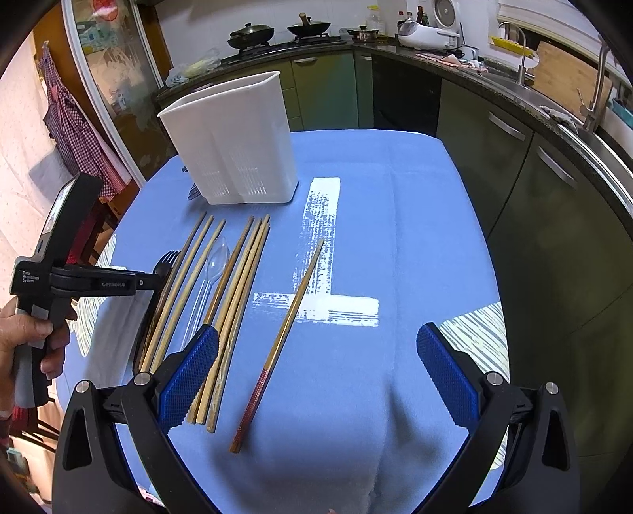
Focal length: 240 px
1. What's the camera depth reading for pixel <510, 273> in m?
0.575 metres.
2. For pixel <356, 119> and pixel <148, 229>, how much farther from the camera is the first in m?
1.223 metres.
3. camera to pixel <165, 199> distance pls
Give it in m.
0.376 metres.
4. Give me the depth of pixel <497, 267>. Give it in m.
0.635 metres.
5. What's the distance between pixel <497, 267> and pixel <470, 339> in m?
0.652 metres.
